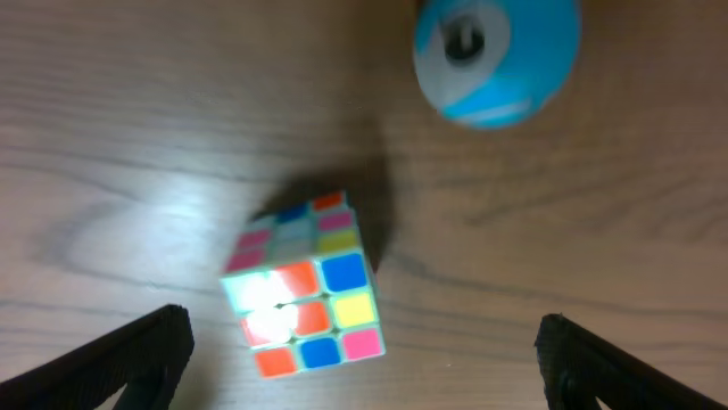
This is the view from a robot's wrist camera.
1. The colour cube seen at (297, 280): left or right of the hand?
Easy: left.
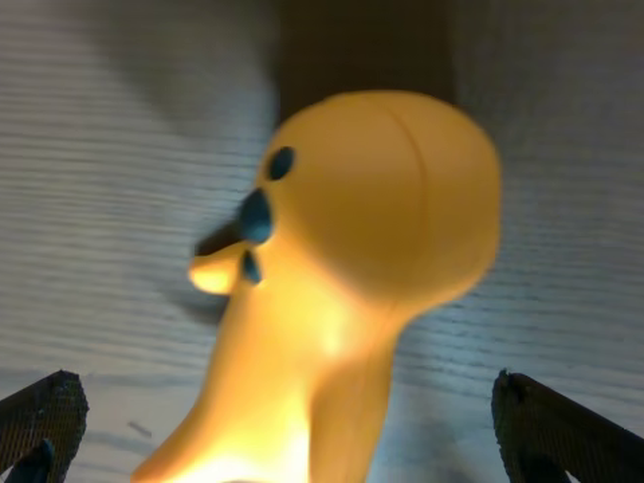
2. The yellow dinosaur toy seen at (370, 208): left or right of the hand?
Easy: right.
